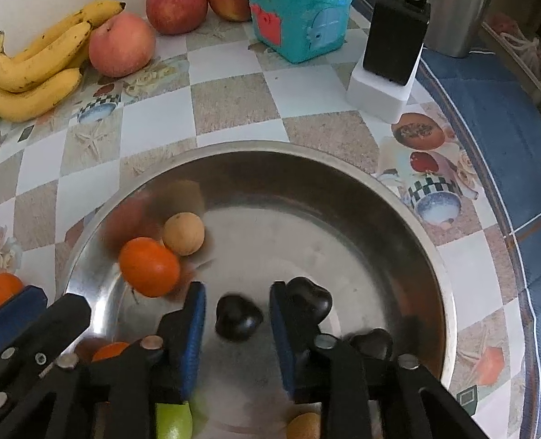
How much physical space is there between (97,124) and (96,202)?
8.6cm

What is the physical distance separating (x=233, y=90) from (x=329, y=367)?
0.703 ft

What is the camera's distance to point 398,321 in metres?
0.145

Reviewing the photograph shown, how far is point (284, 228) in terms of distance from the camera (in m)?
0.171

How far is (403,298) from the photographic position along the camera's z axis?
0.146 meters

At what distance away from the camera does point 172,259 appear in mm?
143

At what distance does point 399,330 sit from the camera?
0.144m

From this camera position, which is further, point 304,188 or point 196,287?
point 304,188

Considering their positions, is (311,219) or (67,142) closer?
(311,219)

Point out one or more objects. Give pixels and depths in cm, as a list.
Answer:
- small tan fruit [183,232]: 15.2 cm
- steel bowl [409,234]: 13.9 cm

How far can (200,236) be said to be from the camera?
0.159 m

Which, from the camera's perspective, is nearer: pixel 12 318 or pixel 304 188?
pixel 12 318

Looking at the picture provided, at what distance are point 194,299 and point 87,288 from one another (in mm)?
96

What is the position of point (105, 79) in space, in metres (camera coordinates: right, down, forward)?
(-0.175, -0.156, 0.239)

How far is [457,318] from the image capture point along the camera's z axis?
5.84 inches

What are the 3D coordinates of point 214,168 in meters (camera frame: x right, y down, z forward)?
(-0.033, -0.030, 0.162)

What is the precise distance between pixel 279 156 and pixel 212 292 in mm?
90

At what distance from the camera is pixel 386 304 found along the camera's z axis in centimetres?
15.1
